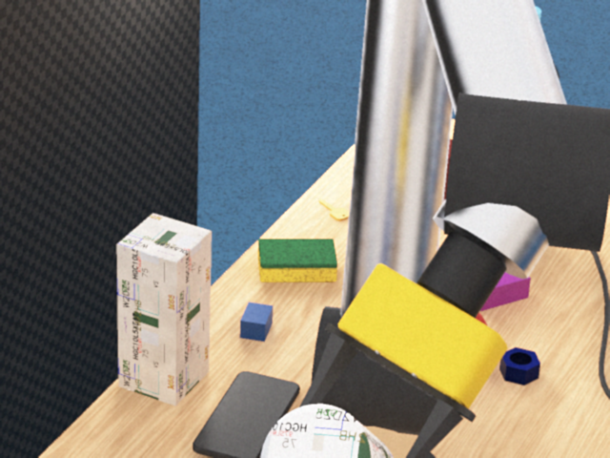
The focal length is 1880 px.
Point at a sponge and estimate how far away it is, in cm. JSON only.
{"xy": [297, 260], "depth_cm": 217.6}
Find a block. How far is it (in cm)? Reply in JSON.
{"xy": [256, 322], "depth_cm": 207.0}
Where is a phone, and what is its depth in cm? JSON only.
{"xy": [246, 416], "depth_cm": 194.8}
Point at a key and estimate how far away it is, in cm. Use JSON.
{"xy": [335, 212], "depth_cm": 231.8}
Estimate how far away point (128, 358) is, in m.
1.970
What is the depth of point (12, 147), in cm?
229.8
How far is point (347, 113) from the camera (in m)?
4.062
